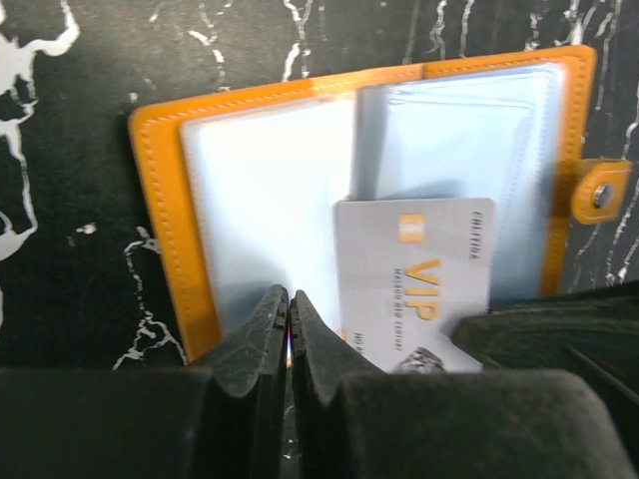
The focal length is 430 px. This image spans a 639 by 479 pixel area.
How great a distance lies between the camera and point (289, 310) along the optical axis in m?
0.140

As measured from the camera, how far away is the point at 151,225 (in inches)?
5.05

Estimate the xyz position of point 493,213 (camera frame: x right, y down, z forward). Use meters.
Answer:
(0.058, -0.009, 0.146)

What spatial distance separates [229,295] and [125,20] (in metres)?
0.084

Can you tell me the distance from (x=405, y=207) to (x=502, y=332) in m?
0.057

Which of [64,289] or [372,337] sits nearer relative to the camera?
[64,289]

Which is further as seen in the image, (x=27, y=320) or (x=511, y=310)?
(x=511, y=310)

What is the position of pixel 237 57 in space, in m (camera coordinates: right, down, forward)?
(-0.024, -0.053, 0.125)

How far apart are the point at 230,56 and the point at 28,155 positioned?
0.061 m

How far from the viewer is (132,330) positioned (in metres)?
0.135

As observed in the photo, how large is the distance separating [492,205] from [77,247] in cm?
13.0

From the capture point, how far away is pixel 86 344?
0.129m

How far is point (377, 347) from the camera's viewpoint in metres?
0.172

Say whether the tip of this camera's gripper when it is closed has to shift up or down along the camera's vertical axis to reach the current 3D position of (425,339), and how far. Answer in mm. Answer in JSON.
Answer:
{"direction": "down", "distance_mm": 20}

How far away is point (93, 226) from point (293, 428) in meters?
0.120

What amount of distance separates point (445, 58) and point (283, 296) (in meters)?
0.107

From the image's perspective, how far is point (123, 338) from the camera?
13.5 centimetres

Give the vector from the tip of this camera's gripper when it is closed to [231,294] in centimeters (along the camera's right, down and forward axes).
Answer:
(-1.8, -0.1, -0.9)

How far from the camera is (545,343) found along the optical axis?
151mm

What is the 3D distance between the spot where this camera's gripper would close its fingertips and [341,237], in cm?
2.8

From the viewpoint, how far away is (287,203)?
0.456 ft

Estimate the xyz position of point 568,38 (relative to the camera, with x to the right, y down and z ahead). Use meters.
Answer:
(0.107, -0.087, 0.192)

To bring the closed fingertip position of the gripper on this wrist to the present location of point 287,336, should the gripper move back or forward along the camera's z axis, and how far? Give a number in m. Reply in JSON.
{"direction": "back", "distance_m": 0.023}

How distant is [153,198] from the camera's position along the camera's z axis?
4.70 inches

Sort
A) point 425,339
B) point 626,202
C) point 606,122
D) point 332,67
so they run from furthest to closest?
point 626,202 > point 606,122 > point 425,339 > point 332,67

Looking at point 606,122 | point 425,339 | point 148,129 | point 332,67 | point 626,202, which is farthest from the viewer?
point 626,202

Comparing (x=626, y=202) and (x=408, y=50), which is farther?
(x=626, y=202)
